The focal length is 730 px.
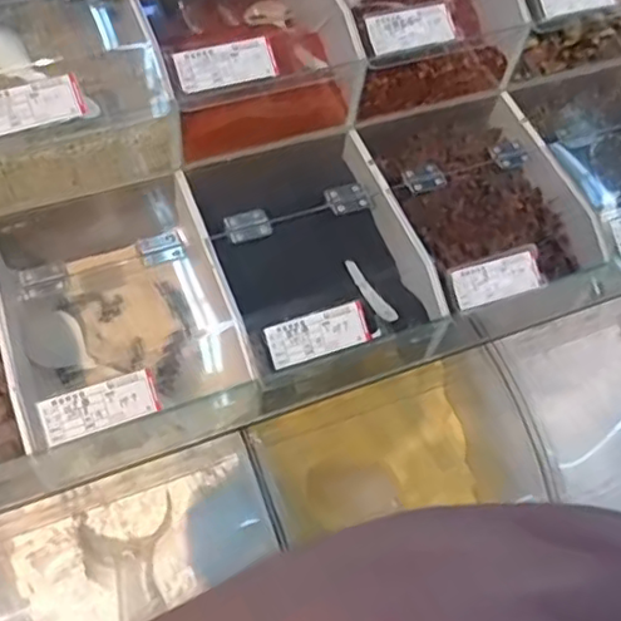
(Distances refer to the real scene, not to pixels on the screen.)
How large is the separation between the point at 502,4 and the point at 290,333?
44.5 centimetres

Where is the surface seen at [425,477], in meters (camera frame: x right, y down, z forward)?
(0.160, 0.230, 1.031)

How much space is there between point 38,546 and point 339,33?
0.616m

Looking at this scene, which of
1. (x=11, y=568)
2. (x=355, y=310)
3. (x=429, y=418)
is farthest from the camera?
(x=429, y=418)

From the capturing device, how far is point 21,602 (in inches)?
30.02

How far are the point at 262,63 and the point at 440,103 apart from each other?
24.9cm

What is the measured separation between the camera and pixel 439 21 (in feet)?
2.400

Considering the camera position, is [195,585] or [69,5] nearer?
[69,5]

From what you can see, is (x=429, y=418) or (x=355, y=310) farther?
(x=429, y=418)

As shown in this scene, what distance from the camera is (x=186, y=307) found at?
2.600 feet

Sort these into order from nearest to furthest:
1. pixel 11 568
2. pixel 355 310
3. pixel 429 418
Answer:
pixel 355 310 → pixel 11 568 → pixel 429 418

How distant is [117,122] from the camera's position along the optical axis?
2.230ft

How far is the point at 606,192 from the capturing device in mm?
840

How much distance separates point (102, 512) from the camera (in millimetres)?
800

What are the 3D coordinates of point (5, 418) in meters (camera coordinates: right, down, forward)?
(-0.264, 0.093, 0.636)

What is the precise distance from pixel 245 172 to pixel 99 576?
0.470 m

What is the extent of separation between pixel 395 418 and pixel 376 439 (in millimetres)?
53

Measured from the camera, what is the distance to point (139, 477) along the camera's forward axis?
817mm

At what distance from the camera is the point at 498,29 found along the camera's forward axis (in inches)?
32.05

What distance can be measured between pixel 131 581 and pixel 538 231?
1.903 feet

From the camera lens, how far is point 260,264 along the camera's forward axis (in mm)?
791

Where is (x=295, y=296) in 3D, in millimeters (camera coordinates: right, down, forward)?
(-16, -16, 794)

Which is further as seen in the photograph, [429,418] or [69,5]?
[429,418]
